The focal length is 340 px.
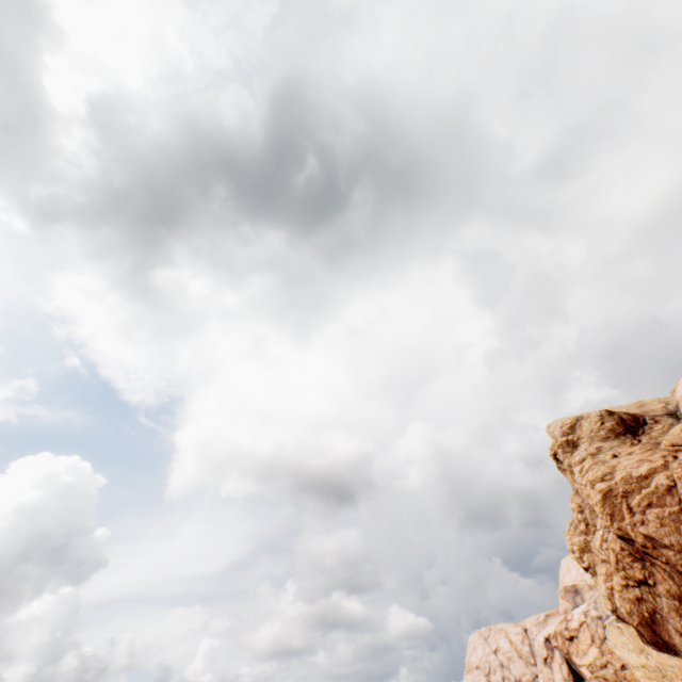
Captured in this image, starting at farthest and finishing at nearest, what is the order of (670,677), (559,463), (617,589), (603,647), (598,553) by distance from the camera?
(603,647) > (670,677) > (559,463) > (598,553) > (617,589)

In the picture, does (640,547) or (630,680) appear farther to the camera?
(630,680)

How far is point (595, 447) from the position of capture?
35.7 meters

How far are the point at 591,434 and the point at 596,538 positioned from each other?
39.7ft

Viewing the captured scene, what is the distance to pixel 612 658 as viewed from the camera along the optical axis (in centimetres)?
6875

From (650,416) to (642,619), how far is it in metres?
19.4

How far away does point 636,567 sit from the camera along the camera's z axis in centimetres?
2427

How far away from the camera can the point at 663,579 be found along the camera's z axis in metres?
22.8

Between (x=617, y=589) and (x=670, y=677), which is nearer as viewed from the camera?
(x=617, y=589)

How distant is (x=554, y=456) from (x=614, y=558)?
1510 centimetres

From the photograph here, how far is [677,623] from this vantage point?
22172 millimetres

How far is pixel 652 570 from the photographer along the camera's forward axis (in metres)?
23.4

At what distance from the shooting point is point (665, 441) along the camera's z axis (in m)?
27.9

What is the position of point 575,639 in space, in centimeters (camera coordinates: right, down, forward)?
(5504, 7002, 7988)

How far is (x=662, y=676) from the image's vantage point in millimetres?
56188

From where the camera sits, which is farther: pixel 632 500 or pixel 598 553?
pixel 598 553

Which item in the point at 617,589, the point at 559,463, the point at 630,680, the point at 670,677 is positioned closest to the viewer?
the point at 617,589

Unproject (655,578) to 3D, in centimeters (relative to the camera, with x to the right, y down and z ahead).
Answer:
(2141, 1612, 2319)

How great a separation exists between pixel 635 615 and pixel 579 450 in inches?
618

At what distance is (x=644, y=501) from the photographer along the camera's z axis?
24125 millimetres

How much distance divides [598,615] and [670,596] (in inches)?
3255

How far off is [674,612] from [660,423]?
714 inches

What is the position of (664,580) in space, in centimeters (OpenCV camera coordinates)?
(2158, 1596, 2275)
